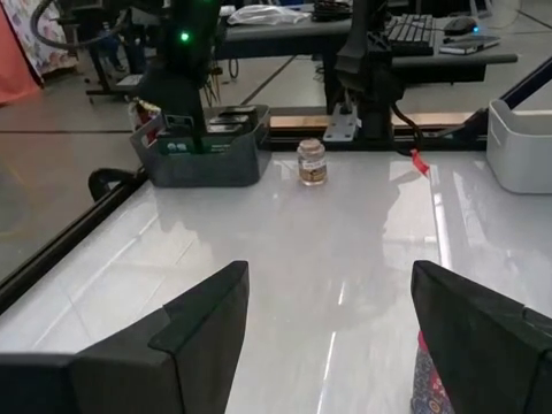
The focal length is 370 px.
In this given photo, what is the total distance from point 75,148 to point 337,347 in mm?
3592

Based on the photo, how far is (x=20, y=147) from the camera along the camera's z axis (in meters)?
3.551

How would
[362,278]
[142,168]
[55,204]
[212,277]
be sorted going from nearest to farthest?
[212,277]
[362,278]
[142,168]
[55,204]

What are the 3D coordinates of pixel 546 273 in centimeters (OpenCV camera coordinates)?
(26.5, 6.5, 34.6)

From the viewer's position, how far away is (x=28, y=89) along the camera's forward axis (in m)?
5.252

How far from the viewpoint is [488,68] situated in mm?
888

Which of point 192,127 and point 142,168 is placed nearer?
point 192,127

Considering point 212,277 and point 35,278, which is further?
point 35,278

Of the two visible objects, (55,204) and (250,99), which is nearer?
(55,204)

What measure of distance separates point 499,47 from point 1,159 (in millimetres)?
3831

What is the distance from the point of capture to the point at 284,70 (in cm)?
424.2

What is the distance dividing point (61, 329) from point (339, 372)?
275 millimetres

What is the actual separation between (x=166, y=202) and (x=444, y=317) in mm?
517

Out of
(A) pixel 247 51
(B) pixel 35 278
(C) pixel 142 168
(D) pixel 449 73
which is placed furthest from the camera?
(A) pixel 247 51

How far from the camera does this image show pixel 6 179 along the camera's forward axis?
2.982m

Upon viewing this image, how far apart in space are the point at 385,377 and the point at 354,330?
0.051 m

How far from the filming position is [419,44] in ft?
2.990

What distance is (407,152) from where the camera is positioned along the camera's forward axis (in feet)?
1.949

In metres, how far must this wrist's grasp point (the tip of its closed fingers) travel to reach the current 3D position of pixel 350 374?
0.217

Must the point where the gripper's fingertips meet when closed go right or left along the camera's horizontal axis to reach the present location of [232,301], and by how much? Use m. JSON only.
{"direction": "left", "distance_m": 0.026}

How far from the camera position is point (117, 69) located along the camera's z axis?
179.66 inches

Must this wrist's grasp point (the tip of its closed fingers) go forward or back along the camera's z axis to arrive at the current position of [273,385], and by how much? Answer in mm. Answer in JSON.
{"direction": "forward", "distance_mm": 182}

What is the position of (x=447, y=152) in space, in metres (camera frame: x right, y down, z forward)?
(0.275, -0.087, 0.580)

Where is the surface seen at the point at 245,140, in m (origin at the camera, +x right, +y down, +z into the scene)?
(-0.042, -0.093, 0.531)

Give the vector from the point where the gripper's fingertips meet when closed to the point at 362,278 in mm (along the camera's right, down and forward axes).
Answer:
(72, 53, 266)

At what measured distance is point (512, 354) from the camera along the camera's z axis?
6.0 centimetres

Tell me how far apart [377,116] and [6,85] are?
5783 mm
